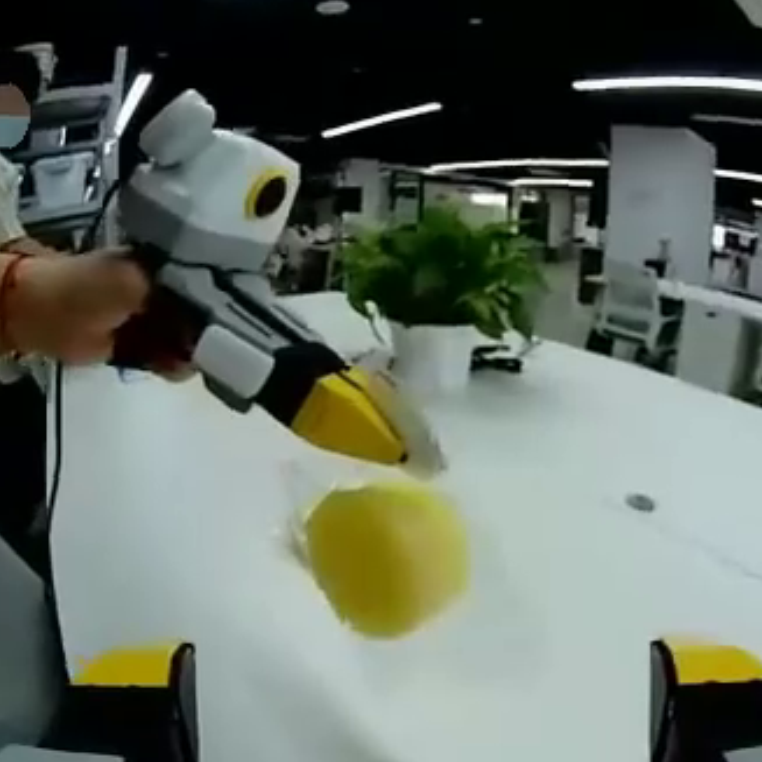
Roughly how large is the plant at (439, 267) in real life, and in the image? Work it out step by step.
Real size ≈ 34.5 cm
Endpoints: (343, 255), (542, 281)
Size in pixels = √((542 − 343)² + (281 − 255)²) = 201 px
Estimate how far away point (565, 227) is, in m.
5.299
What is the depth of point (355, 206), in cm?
547.6
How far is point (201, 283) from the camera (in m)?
0.192
